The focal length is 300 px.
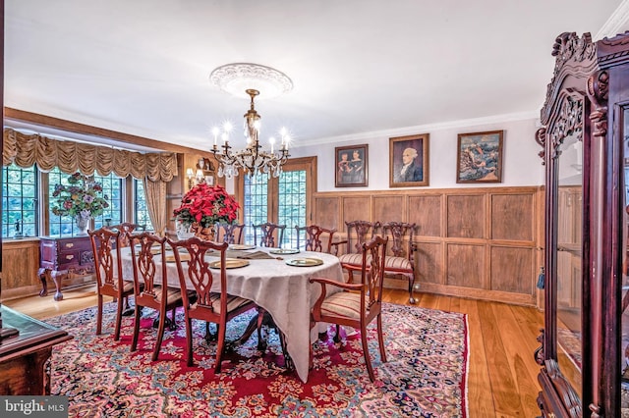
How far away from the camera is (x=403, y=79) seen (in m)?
2.74

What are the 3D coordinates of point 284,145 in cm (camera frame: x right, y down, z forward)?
(-29, -61, 288)

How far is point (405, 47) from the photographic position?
2176mm

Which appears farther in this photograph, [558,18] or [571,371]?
[558,18]

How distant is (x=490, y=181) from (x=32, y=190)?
21.4ft

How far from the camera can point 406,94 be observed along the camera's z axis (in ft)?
10.2

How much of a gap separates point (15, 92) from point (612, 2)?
4926 mm

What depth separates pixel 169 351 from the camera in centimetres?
254

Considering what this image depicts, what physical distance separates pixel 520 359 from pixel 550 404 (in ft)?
5.67

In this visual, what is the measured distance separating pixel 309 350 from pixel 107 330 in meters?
2.17

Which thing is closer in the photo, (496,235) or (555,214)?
(555,214)

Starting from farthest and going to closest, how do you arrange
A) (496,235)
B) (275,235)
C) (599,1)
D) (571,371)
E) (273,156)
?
(275,235)
(496,235)
(273,156)
(599,1)
(571,371)

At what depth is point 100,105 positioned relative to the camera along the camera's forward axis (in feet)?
11.3

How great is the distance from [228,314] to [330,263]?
0.92 meters

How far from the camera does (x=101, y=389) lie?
2025 millimetres

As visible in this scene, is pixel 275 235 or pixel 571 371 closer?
pixel 571 371

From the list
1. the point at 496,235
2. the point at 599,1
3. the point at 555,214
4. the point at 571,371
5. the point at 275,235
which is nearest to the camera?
the point at 571,371

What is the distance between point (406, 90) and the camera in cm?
301

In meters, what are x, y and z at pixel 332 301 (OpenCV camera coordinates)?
(0.14, 0.72, 2.34)

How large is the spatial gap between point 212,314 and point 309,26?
83.2 inches

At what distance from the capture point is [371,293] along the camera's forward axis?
233 cm

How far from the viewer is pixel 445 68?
2496 mm

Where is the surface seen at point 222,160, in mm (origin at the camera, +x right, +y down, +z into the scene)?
(-938, -497, 3064)
